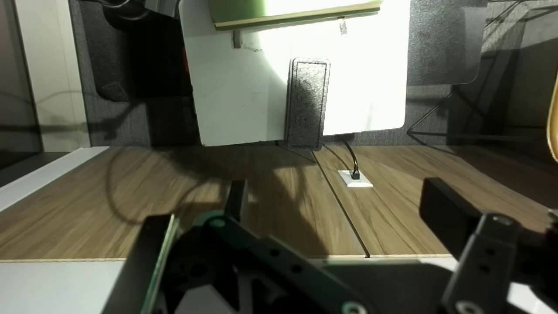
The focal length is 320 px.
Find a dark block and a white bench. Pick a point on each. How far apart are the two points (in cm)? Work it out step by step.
Dark block: pixel (307, 104), depth ≈ 44.8 cm
White bench: pixel (230, 96), depth ≈ 45.2 cm
Gap across the image ≈ 10.9 cm
Depth gap = 45.2 − 44.8 = 0.4 cm
Distance = √(gap across the image² + depth gap²) = √(10.9² + 0.4²) = 10.9 cm
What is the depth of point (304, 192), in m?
1.00
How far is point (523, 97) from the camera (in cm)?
141.2
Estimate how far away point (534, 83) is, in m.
1.36
